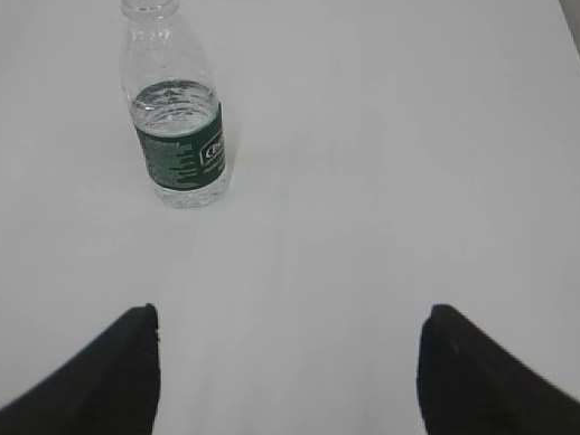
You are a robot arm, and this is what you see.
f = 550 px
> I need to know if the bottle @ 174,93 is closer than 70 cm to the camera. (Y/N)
Y
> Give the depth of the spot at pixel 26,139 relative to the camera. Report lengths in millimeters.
Depth: 464 mm.
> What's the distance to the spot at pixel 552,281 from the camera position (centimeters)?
Maybe 38.6 cm.
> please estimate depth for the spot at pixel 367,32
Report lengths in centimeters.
I'd say 56.0 cm.
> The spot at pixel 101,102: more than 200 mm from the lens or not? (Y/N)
Y
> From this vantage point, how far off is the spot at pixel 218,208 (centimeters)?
Around 42.4 cm.
